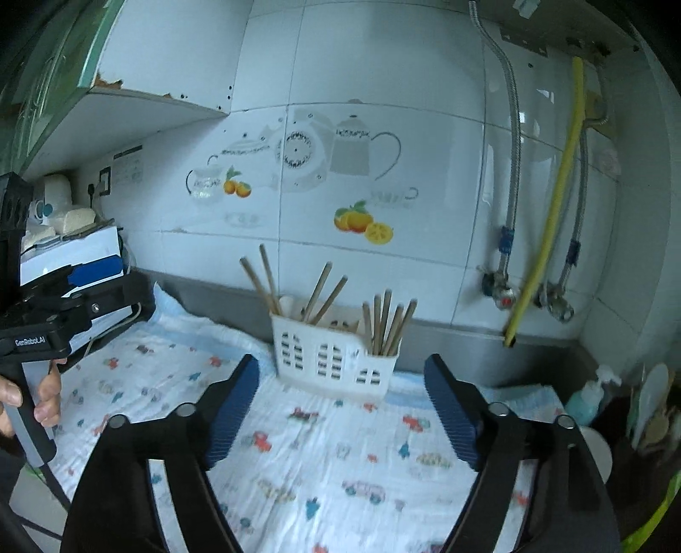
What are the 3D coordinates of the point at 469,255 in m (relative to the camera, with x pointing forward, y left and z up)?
(0.397, -0.216, 0.056)

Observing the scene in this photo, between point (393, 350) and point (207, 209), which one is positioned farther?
point (207, 209)

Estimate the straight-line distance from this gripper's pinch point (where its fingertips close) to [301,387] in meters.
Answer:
0.326

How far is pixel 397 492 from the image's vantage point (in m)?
0.253

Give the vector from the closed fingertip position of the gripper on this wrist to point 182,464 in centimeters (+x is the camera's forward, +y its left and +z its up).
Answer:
(-7.7, 4.6, -1.4)

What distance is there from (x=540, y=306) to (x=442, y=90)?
0.418 metres

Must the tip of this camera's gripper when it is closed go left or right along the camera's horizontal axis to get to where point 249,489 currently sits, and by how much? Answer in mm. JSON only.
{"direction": "left", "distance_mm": 113}

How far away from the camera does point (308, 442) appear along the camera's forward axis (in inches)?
12.71

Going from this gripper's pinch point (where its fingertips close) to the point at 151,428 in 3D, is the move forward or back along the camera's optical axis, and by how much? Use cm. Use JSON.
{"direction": "back", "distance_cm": 6.7}

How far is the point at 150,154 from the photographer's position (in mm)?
448

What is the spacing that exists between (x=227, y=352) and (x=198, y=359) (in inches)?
2.54

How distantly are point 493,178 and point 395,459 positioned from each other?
0.450m

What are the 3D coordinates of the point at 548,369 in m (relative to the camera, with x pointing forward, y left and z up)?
(0.403, -0.440, -0.168)

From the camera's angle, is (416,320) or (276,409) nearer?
(276,409)

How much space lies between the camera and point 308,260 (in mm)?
464

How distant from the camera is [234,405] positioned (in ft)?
0.297

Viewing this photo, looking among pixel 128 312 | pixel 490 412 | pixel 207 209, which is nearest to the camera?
pixel 490 412

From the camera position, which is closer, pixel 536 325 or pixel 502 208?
pixel 502 208

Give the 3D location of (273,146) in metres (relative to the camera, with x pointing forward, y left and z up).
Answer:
(0.399, 0.115, 0.248)

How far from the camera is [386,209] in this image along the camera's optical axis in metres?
0.403

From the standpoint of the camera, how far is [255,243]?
475 millimetres

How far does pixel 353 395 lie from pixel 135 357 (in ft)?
1.485

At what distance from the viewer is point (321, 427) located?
1.152ft

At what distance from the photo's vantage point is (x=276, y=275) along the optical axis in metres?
0.490

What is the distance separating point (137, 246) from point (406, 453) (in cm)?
77.9

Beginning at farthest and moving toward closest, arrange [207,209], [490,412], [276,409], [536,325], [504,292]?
[207,209], [536,325], [276,409], [504,292], [490,412]

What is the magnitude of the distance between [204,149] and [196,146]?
0.026m
